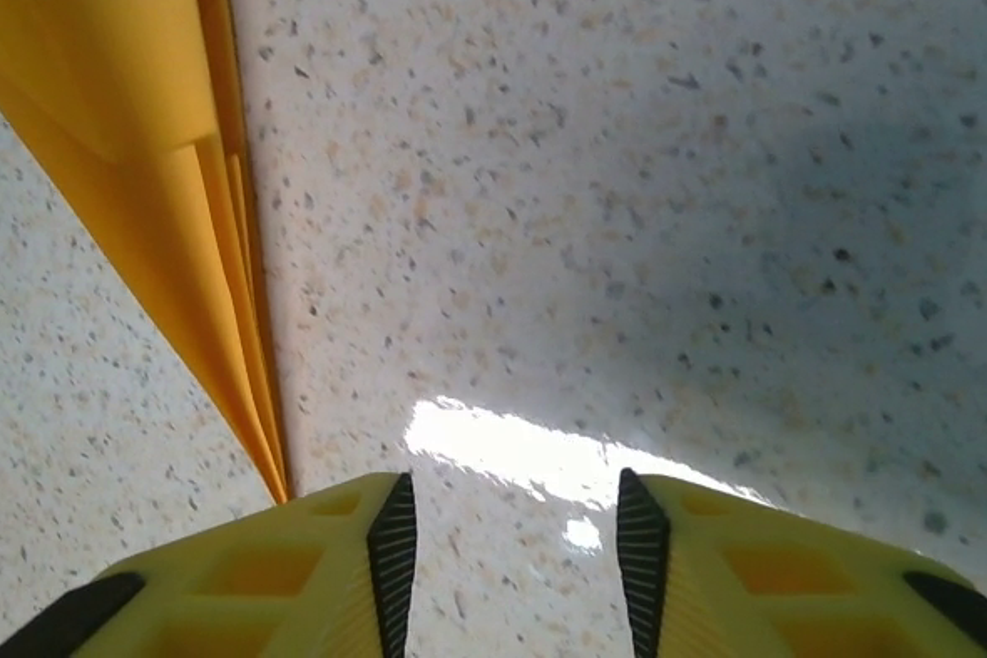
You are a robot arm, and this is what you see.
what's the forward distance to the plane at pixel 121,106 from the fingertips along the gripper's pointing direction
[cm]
10
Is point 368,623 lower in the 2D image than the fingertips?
Yes.
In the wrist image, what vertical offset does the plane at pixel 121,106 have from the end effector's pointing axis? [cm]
up: 3
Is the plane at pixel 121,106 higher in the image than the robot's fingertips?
Yes.
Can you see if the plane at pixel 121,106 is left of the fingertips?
Yes.
